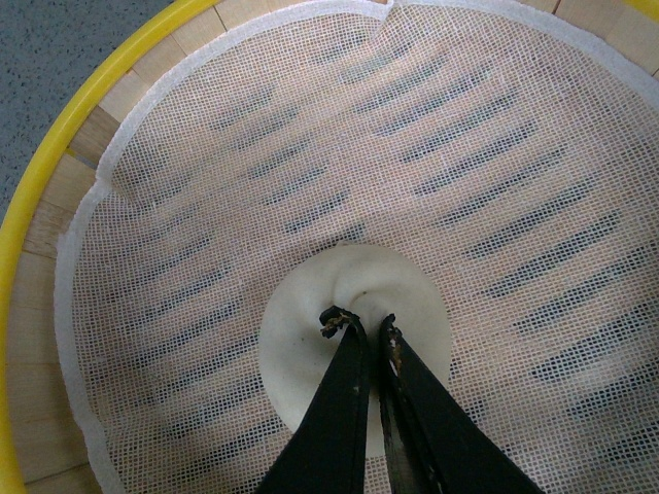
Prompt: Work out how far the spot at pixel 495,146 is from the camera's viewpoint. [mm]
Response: 142 mm

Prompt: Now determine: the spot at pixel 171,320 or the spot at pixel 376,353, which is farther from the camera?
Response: the spot at pixel 171,320

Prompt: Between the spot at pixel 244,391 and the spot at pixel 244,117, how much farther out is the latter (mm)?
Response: 27 mm

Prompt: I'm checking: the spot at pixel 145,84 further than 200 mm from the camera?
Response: no

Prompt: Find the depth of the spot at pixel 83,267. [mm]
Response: 141 mm

